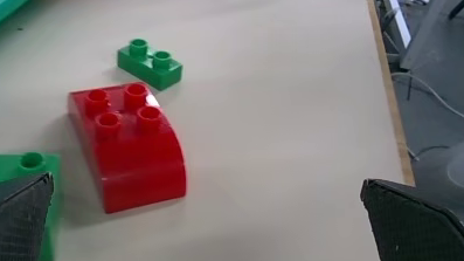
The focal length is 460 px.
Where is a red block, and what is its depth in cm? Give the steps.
Location: (127, 138)
Opposite edges: (88, 159), (170, 128)
Size in the image = √((170 - 88)² + (159 - 128)²) = 88 px
Actual size ≈ 3.2 cm
Distance from the camera = focal length · actual size / size in the image = 460 · 3.2 / 88 = 16.7 cm
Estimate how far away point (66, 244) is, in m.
0.151
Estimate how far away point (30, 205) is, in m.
0.090
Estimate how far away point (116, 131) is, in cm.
16.3
